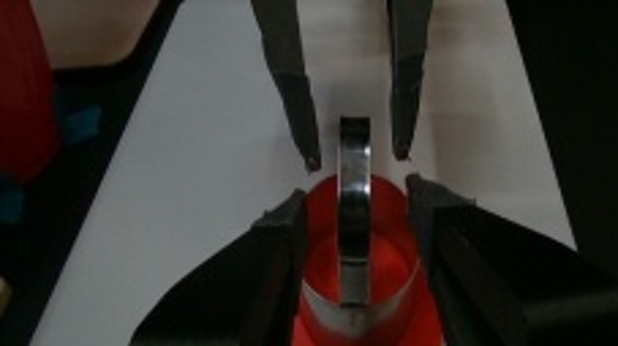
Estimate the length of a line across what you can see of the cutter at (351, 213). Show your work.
Real size ≈ 1.0 cm
Edges: (338, 213), (368, 213)
Size in pixels = 368 − 338 = 30 px
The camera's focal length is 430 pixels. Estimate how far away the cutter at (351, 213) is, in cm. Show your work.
Distance from the camera = focal length × real size ÷ size in pixels = 430 × 1.0 ÷ 30 = 14.3 cm
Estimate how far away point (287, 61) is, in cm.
18.6
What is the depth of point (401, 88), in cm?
19.0
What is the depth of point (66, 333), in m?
0.20
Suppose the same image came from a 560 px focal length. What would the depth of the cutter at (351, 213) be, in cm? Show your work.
Distance from the camera = focal length × real size ÷ size in pixels = 560 × 1.0 ÷ 30 = 18.7 cm
